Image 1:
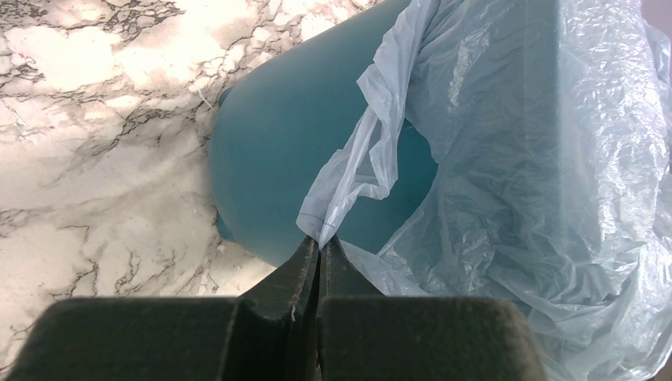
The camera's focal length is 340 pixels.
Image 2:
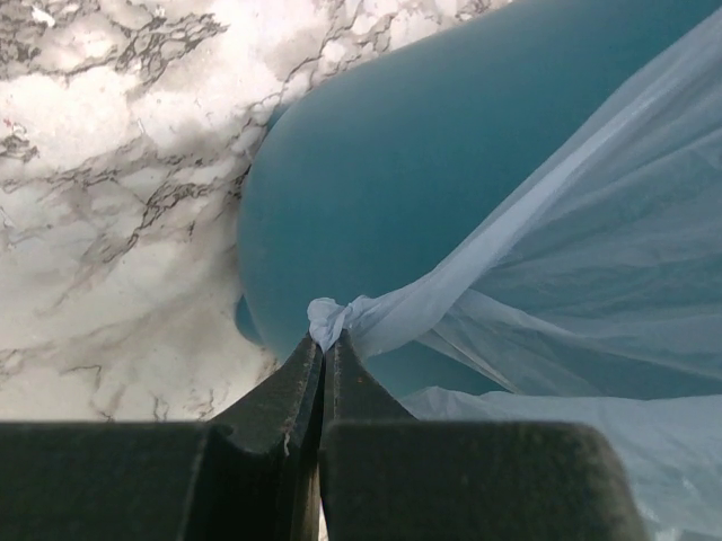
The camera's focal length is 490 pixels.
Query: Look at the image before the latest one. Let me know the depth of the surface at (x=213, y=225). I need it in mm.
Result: 313 millimeters.
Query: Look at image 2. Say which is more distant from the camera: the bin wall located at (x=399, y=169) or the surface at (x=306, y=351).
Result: The bin wall located at (x=399, y=169).
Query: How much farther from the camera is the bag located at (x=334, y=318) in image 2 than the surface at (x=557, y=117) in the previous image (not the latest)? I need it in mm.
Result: 35 millimeters.
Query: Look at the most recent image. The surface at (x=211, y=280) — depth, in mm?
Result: 273 millimeters.
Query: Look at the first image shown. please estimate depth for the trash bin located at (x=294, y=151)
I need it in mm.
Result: 197 millimeters.
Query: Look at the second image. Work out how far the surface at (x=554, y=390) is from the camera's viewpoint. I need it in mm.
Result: 131 millimeters.
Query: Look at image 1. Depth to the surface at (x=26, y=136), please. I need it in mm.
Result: 215 millimeters.
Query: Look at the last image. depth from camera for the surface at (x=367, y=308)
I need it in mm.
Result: 141 millimeters.
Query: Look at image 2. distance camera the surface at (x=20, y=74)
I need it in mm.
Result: 203 millimeters.
